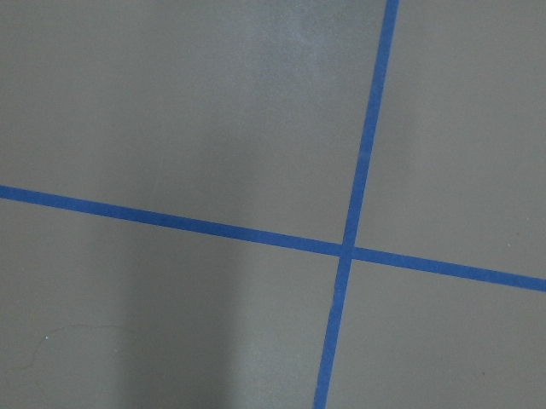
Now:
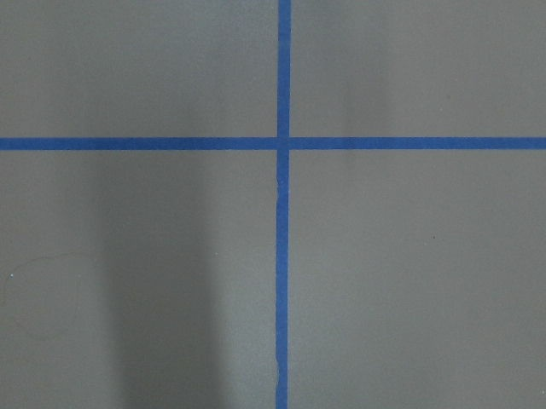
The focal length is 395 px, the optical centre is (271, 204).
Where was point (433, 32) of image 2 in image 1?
[511, 170]
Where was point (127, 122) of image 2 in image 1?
[196, 204]
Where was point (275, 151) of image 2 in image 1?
[337, 257]
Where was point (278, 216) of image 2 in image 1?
[329, 324]
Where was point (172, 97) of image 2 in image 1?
[246, 188]
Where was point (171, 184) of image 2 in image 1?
[228, 273]
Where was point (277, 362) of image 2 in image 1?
out of view
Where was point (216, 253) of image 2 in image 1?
[259, 351]
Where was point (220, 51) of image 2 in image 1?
[301, 152]
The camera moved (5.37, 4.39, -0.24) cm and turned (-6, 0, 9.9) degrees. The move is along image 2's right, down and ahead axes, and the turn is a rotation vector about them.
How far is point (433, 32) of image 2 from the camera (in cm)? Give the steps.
Same point in image 1: (511, 170)
Lens distortion: small
Corrected for the turn = (511, 170) rotated by (6, 0, -9.9) degrees = (503, 86)
Disparity in x = 503 - 433 = 70 px
Pixels from centre = 503 - 271 = 232 px
Depth = (focal length * move right - pixels from centre * move ahead) / disparity = (395 * 5.37 - 232 * (-0.24)) / 70 = (2121.15 - (-55.68)) / 70 = 2176.83 / 70 = 31.1 cm
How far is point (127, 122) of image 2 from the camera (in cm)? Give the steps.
Same point in image 1: (196, 204)
Lens distortion: small
Corrected for the turn = (196, 204) rotated by (6, 0, -9.9) degrees = (193, 176)
Disparity in x = 193 - 127 = 66 px
Pixels from centre = 193 - 271 = -78 px
Depth = (focal length * move right - pixels from centre * move ahead) / disparity = (395 * 5.37 - (-78) * (-0.24)) / 66 = (2121.15 - 18.72) / 66 = 2102.43 / 66 = 31.9 cm
